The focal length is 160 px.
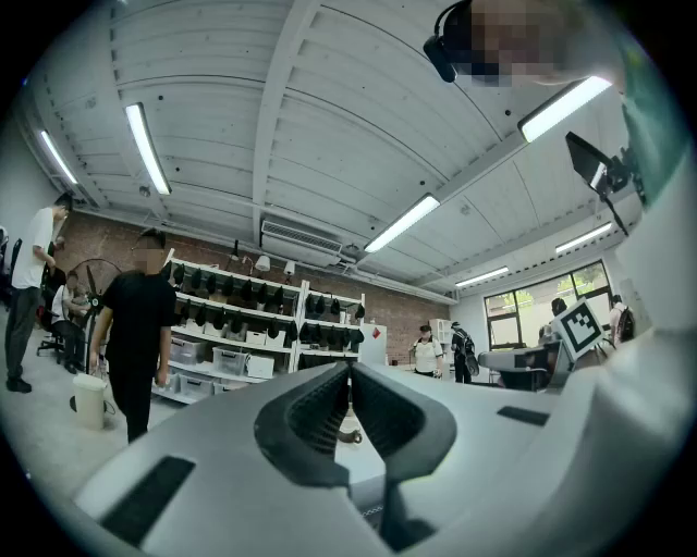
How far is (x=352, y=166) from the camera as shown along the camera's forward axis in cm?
174.8

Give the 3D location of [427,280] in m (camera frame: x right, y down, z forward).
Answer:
(2.202, -0.013, 4.206)

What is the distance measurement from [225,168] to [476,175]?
3.15 meters

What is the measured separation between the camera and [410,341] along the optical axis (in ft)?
13.68

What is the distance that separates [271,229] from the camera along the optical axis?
2.54 meters

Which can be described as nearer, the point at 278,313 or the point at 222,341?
the point at 222,341

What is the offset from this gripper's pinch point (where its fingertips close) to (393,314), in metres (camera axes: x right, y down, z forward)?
(1.231, 0.845, 4.052)

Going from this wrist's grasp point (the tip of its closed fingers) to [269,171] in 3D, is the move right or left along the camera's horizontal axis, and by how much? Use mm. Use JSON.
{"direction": "left", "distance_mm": 1016}

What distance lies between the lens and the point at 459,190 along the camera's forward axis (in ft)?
5.25

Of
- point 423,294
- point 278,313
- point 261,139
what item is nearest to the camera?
point 261,139

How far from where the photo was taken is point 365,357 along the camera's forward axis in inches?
108.61

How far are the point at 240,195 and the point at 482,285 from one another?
6.52m

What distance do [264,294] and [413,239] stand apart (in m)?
2.74

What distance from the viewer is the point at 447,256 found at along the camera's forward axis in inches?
129.99

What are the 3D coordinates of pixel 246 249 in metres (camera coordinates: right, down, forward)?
(-2.005, -0.627, 3.015)

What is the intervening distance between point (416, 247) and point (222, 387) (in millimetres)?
4027

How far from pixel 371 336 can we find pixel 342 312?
2.390 ft

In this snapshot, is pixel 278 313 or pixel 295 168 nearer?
pixel 295 168

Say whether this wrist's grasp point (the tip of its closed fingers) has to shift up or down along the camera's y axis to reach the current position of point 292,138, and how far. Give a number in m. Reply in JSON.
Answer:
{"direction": "up", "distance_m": 1.611}

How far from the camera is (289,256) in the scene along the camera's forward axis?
10.571 feet

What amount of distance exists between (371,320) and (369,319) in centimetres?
35.6

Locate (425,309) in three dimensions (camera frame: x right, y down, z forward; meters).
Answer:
(2.417, 0.886, 4.725)

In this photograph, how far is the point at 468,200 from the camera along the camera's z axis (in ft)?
6.20

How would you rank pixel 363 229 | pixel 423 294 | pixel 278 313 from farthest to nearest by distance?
pixel 423 294 → pixel 363 229 → pixel 278 313

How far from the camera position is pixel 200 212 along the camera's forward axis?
8.176 ft

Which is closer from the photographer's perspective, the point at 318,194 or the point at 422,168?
the point at 422,168

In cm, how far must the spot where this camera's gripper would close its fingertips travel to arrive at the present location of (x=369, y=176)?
223.1
